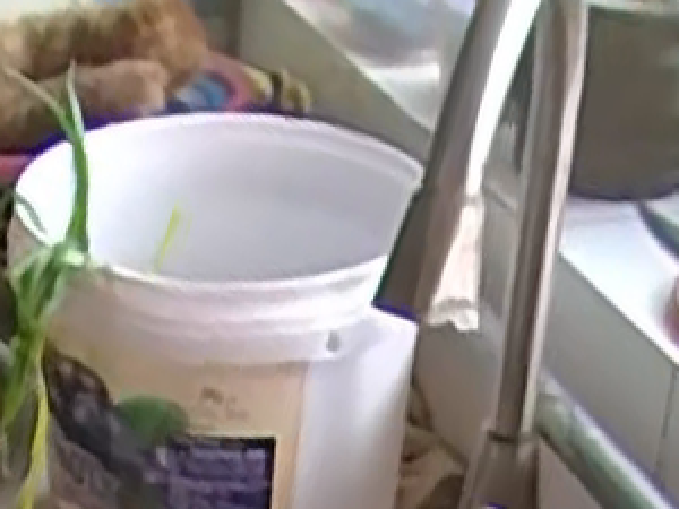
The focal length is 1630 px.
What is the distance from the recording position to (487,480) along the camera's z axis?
28.15 inches

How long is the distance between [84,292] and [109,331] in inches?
0.87

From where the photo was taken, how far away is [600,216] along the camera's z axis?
31.32 inches

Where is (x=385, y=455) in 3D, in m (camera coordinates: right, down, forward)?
(0.024, 0.107, 0.864)

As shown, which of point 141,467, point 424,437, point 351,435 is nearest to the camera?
point 141,467

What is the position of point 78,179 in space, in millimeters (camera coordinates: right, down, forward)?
(-130, -37, 803)

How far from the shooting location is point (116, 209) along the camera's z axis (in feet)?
2.813

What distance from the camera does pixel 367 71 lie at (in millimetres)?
997

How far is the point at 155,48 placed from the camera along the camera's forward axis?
38.09 inches

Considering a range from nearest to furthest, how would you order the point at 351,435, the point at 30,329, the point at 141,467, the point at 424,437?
the point at 30,329, the point at 141,467, the point at 351,435, the point at 424,437

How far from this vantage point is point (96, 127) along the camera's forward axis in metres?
0.855

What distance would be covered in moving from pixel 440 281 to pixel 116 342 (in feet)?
0.899

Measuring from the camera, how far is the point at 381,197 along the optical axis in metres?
0.819

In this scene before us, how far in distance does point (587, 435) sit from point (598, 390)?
76mm

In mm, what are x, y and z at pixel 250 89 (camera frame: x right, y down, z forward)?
(-55, -102, 1011)

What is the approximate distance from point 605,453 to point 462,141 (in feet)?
0.727

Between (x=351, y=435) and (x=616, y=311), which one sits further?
(x=351, y=435)

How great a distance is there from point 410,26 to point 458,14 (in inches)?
3.57

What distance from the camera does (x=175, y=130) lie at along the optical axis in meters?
0.874

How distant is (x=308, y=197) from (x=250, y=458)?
0.157m

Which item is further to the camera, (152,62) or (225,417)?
(152,62)

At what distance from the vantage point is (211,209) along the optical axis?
0.881 m

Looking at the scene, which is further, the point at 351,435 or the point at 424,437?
the point at 424,437
